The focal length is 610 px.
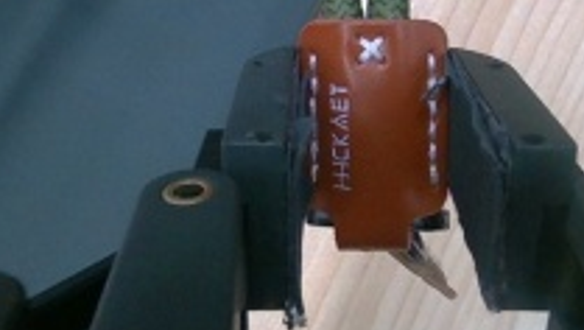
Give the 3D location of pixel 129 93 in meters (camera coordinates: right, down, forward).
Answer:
(-0.069, -0.031, 0.264)

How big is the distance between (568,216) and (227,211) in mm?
44

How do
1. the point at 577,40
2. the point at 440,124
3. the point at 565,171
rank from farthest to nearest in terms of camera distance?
1. the point at 577,40
2. the point at 440,124
3. the point at 565,171

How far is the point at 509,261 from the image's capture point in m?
0.082

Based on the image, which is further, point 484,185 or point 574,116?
point 574,116

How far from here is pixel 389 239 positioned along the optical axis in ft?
0.335

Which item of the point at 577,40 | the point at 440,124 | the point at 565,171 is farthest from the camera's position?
the point at 577,40

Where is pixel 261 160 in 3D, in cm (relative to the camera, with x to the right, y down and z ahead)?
(-0.4, -0.1, 8.0)

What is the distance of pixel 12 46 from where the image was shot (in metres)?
0.267

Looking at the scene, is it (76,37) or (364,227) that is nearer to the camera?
(364,227)

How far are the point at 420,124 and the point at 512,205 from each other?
25 mm

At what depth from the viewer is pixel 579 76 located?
0.249 metres

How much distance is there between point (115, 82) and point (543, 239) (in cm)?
21.9

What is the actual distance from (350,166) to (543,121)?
0.031 m

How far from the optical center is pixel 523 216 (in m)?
0.079

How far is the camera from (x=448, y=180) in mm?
101

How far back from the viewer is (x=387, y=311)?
0.255 m

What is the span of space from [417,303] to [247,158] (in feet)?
0.631

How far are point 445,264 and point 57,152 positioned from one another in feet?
0.561

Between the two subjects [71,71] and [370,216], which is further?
[71,71]

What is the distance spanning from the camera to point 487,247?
0.085 m

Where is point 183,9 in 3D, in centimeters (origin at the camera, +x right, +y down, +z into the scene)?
(-4.7, -6.7, 26.2)

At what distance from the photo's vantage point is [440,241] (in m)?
0.254
